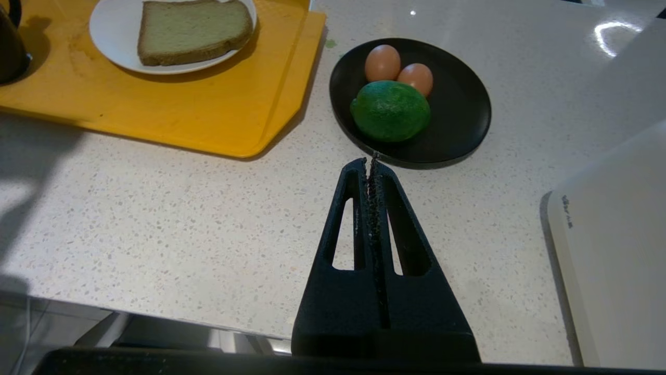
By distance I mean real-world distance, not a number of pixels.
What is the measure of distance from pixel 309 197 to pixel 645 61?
0.57 meters

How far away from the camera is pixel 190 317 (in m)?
0.29

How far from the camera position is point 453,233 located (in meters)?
0.35

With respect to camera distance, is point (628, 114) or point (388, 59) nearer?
point (388, 59)

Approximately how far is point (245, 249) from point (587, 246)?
0.31 m

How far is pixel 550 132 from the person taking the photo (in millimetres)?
430

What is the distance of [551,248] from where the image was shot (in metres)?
0.35

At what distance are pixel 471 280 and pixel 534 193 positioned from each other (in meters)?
0.14

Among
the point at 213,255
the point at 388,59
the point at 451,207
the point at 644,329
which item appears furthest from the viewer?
the point at 388,59

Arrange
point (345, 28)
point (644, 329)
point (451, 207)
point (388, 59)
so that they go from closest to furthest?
point (644, 329) < point (451, 207) < point (388, 59) < point (345, 28)

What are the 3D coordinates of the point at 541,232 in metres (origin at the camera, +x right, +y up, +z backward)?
(0.225, -0.048, -0.362)

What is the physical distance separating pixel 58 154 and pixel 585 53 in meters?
0.71

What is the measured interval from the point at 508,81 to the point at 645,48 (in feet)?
0.89

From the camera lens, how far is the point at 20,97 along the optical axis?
1.217 ft

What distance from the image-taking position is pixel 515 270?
339 millimetres

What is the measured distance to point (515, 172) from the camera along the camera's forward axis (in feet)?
1.30

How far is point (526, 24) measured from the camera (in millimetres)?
528

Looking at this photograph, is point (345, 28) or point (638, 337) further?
point (345, 28)

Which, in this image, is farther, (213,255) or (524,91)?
(524,91)

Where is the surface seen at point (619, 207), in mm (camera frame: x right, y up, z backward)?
(230, -15, -268)

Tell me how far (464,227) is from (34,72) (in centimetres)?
52.1

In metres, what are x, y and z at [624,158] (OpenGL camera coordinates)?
(0.234, 0.024, -0.268)

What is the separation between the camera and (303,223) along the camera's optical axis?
0.34 meters
